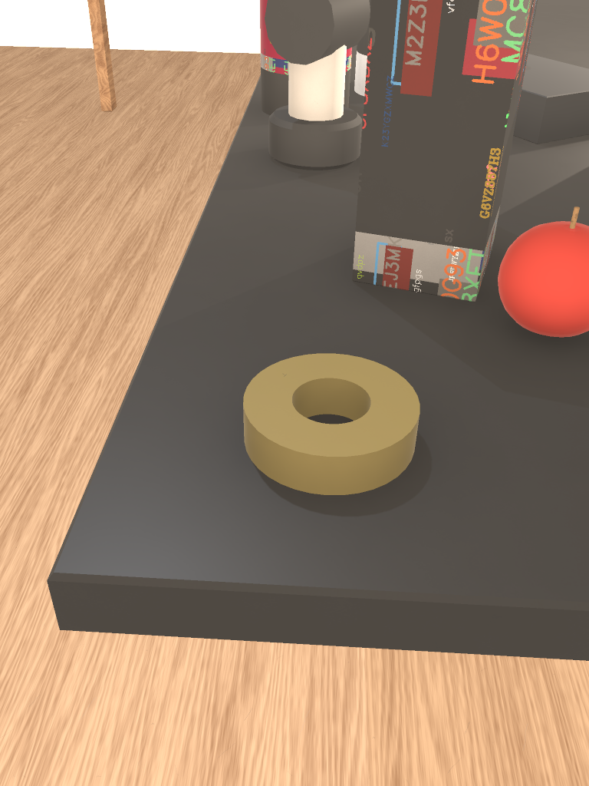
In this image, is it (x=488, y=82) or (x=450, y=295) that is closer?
(x=488, y=82)

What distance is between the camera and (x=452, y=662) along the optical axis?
107.6 cm

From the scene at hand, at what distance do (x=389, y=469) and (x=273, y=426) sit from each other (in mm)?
47

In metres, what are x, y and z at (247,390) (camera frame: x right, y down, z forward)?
(-0.019, -0.001, 0.304)

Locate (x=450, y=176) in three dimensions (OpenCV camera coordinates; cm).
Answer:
(8.0, -11.1, 37.7)

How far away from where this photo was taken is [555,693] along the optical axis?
3.404ft

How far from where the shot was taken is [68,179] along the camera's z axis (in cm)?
272.5

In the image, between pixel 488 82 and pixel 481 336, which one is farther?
pixel 481 336

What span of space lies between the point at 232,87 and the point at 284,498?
403.3cm

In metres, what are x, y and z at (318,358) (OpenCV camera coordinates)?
(0.011, -0.015, 0.325)

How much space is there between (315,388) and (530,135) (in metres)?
0.460

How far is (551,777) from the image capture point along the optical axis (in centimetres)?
94.0

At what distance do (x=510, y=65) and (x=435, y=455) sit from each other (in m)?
0.185

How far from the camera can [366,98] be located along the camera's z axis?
370 mm

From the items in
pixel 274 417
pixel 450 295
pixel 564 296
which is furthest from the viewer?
pixel 450 295

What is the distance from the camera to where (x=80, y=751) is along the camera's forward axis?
0.958 metres

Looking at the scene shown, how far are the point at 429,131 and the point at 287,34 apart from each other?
23.0cm

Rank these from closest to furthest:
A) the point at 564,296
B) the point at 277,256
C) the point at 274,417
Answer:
the point at 274,417
the point at 564,296
the point at 277,256

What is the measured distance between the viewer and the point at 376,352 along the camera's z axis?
0.366m

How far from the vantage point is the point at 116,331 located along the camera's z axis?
6.012 ft

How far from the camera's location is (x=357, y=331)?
15.07 inches

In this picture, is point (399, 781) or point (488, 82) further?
point (399, 781)

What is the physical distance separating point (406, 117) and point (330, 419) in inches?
6.37
